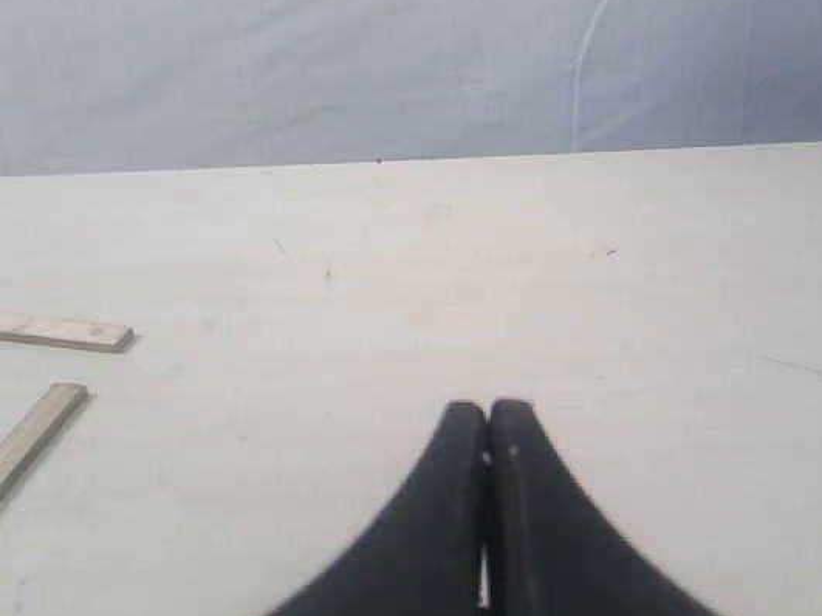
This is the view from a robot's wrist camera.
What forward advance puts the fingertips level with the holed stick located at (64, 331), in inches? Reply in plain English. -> Along where the gripper points, the separation between its tips and the holed stick located at (64, 331) is 12.9in.
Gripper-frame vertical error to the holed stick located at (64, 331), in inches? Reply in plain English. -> The up/down offset of the holed stick located at (64, 331) from the tool axis, in the gripper frame, is 5.4in down.
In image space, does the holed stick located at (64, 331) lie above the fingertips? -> Yes.
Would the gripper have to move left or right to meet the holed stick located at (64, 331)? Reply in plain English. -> To grasp the holed stick located at (64, 331), the jaws have to slide left.
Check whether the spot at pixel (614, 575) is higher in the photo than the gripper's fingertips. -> No.
